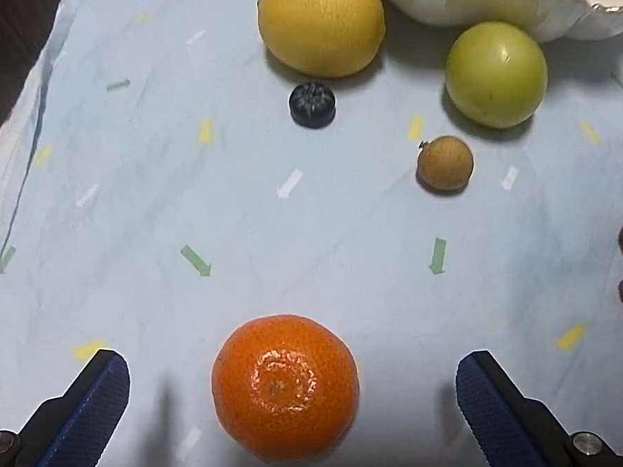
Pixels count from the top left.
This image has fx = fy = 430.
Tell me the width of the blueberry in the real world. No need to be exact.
2cm.

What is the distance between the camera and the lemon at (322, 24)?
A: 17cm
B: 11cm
A: 17cm

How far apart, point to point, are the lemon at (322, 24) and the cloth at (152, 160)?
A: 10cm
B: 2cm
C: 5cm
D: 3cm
A: 10cm

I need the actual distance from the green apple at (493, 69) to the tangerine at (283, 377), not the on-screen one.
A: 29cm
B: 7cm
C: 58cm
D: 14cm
D: 14cm

